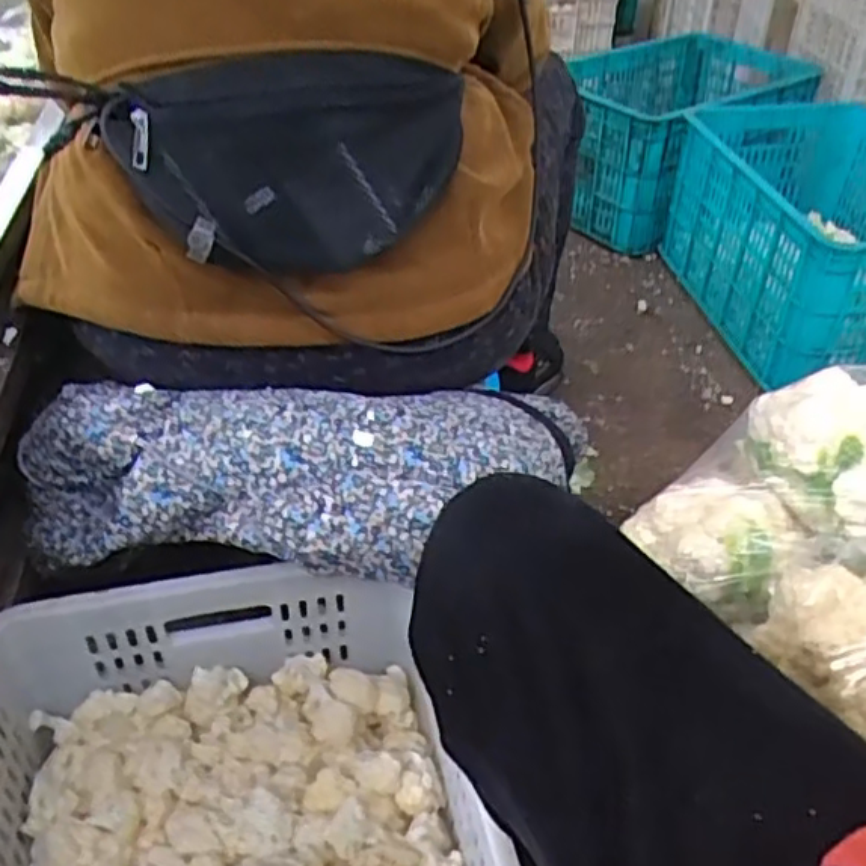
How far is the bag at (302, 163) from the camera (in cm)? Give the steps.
Edge pixels: (101, 140), (461, 140)
Actual size ≈ 26.4 cm
Apparent size = 461 - 101 = 360 px
Focal length ≈ 870 px
Distance = focal length × actual size / apparent size = 870 × 26.4 / 360 = 63.8 cm
